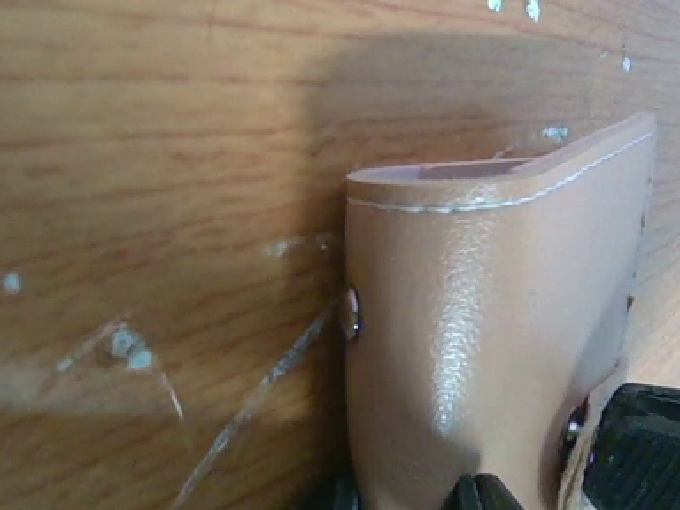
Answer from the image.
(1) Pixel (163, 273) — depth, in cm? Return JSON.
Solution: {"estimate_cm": 7.0}
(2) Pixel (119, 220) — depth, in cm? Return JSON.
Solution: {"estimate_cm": 6.5}
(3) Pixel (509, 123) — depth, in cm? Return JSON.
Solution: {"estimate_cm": 11.4}
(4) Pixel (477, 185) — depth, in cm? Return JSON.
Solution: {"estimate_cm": 7.3}
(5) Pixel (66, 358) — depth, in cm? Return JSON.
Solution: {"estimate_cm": 6.4}
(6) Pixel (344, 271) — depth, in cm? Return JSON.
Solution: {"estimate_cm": 8.9}
